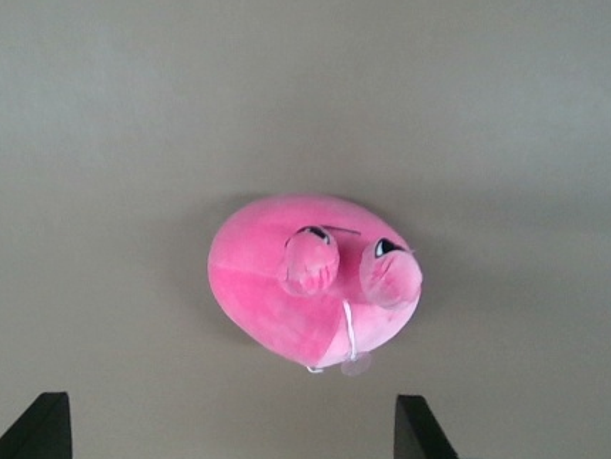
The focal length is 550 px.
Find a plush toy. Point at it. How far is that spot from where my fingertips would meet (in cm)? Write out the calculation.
Where the fingertips would meet: pixel (232, 427), depth: about 16.4 cm
Plush toy: pixel (311, 273), depth: about 37.5 cm
Ahead = object depth - fingertip depth = 37.5 - 16.4 = 21.1 cm
Right of the fingertips: about 4.1 cm
Down from the fingertips: about -2.5 cm
Total distance = sqrt(ahead^2 + right^2 + down^2) = sqrt(21.1^2 + 4.1^2 + (-2.5)^2) = 21.6 cm
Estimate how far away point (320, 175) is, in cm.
55.2
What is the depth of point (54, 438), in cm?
14.2
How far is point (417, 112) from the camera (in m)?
0.545
